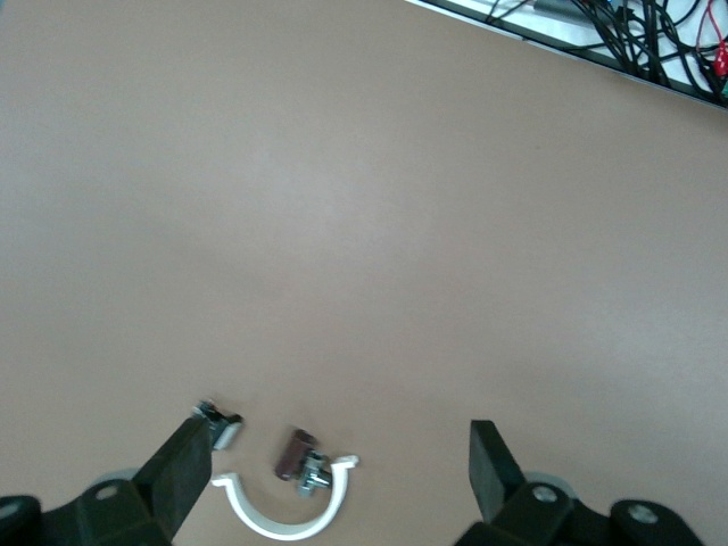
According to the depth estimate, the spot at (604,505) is 52.6 centimetres from the camera.
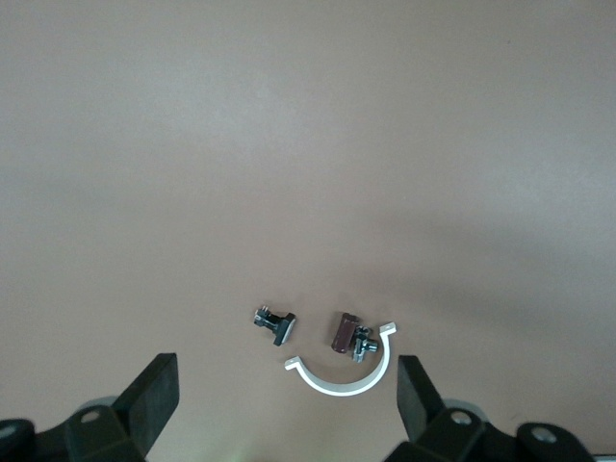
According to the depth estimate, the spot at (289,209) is 60.3 centimetres from the camera.
